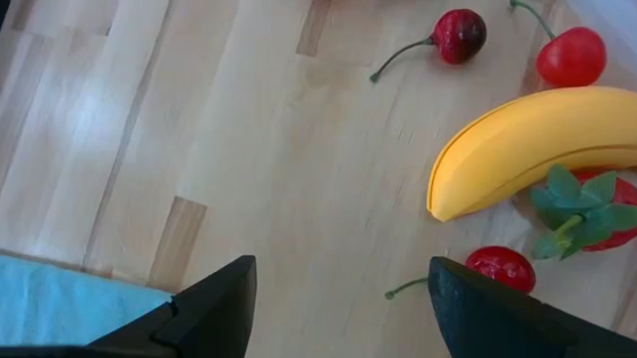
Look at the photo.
<question>Gripper needs to face the banana at (x=545, y=143). What's the shift across and up/down?
(A) right by 8 cm and down by 3 cm (B) left by 8 cm and down by 3 cm (C) left by 8 cm and up by 3 cm (D) right by 8 cm and up by 3 cm</question>
<answer>D</answer>
<question>what's the forward distance to the banana at (x=545, y=143) from the fingertips along the approach axis
No need to be exact.</question>
<answer>4 cm</answer>
